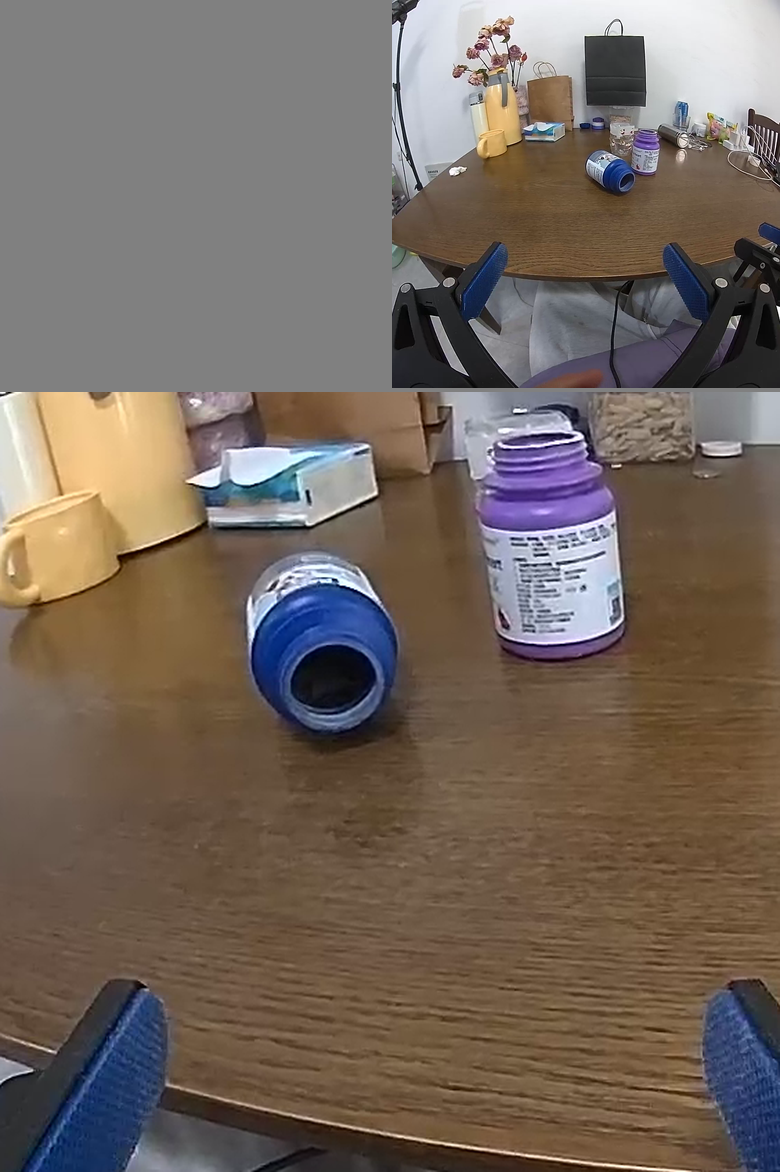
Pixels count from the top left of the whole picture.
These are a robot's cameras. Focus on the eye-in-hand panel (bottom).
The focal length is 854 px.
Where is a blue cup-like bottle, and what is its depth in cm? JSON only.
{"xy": [324, 643], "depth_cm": 32.5}
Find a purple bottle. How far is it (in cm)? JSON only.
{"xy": [555, 548], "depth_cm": 36.5}
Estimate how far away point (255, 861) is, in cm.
29.5
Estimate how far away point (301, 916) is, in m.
0.26
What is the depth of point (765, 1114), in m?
0.09
